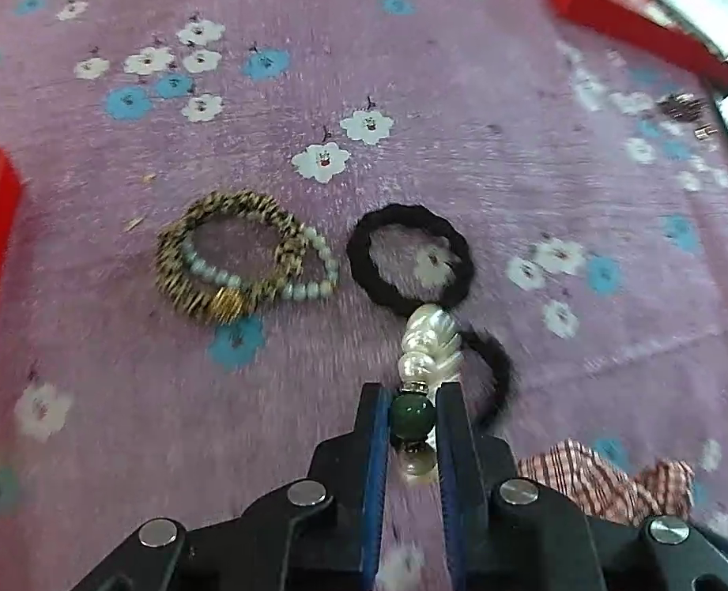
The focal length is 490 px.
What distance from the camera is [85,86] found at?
0.22 meters

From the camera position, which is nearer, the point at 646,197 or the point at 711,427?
the point at 711,427

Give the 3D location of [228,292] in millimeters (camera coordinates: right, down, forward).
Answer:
(-54, -1, 189)

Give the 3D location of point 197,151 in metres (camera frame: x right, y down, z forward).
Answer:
(-0.082, -0.068, 0.218)

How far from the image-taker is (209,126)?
0.22m

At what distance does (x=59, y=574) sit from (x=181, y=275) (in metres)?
0.14

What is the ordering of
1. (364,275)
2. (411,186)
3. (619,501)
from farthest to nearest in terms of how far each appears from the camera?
1. (411,186)
2. (364,275)
3. (619,501)

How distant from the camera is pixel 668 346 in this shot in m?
0.23

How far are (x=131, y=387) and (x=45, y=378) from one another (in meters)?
0.04

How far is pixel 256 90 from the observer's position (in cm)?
23.7

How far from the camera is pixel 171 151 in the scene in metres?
0.21

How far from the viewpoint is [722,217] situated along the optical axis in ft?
0.93

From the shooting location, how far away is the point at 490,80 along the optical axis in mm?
276

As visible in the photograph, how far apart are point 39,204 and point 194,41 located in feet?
0.42

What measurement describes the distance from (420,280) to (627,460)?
0.451ft

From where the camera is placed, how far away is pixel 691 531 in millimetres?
59

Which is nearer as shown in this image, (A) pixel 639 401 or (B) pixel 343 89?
(A) pixel 639 401
